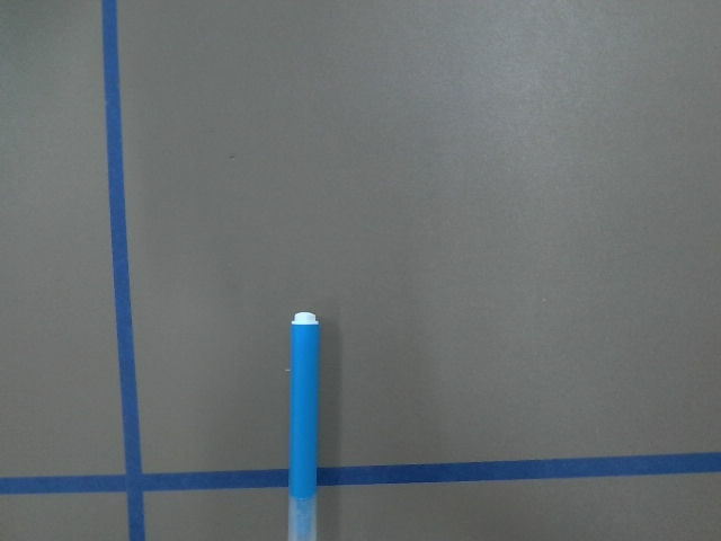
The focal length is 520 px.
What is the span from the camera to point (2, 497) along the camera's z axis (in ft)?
1.029

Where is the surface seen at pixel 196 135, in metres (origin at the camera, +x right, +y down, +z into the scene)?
(-0.099, -0.080, 0.312)

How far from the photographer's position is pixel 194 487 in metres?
0.298

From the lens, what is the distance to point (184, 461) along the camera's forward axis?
0.299 meters

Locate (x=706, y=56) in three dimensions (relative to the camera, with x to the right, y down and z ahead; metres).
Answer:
(0.185, -0.113, 0.276)

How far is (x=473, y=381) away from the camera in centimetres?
28.2

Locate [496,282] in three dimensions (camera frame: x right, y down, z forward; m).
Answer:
(0.074, 0.007, 0.284)

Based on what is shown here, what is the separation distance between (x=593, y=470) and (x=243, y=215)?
0.236 metres

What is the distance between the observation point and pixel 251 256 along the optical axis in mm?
302

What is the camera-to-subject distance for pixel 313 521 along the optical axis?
0.280 metres

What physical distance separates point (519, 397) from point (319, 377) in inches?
4.31

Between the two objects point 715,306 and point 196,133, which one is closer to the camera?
point 715,306

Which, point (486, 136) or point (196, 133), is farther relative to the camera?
point (196, 133)

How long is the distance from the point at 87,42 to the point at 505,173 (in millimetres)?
270

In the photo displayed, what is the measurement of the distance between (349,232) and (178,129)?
0.123m

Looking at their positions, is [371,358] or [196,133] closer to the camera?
[371,358]

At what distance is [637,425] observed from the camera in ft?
0.884

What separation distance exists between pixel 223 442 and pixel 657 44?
12.81 inches

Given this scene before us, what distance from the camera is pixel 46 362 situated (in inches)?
12.41

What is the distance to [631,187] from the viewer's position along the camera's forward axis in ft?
0.909

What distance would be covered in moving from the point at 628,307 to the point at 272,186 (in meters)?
0.207
